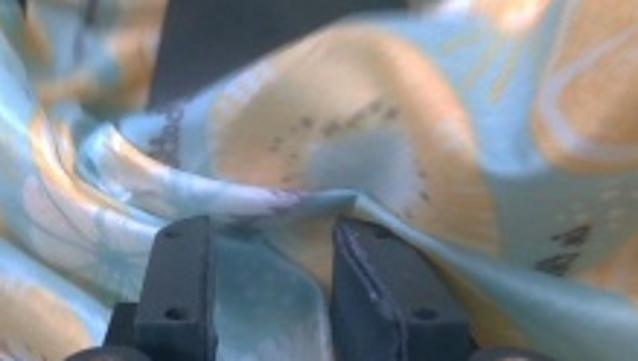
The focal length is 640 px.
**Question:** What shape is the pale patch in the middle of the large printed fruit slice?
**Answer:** The pale patch is roughly round.

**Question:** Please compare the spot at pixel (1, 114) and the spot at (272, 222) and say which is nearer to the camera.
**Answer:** the spot at (272, 222)

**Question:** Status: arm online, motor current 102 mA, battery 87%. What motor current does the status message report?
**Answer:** The motor current is reported as 102 mA.

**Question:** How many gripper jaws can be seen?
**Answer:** Two jaws

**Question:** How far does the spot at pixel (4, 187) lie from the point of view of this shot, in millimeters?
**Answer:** 127 mm

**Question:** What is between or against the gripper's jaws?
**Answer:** Thin, shiny printed fabric

